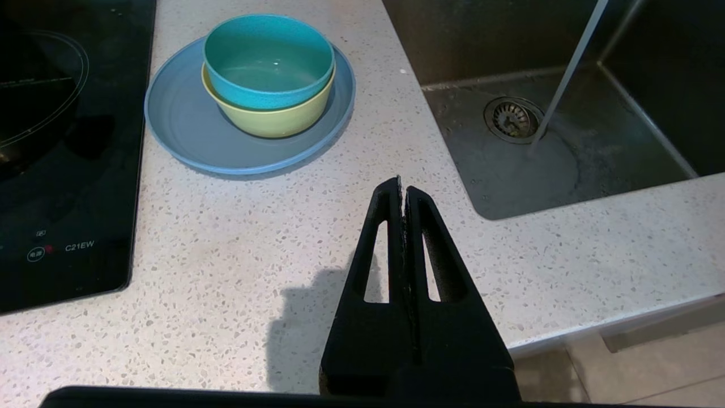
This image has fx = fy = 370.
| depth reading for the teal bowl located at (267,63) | 37.8 centimetres |
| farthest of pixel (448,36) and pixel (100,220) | pixel (448,36) |
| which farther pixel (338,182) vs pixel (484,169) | pixel (484,169) |
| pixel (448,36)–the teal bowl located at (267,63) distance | 39.3 centimetres |
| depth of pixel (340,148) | 35.3 centimetres |
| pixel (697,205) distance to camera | 33.3 centimetres |
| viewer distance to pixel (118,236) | 29.9 centimetres |
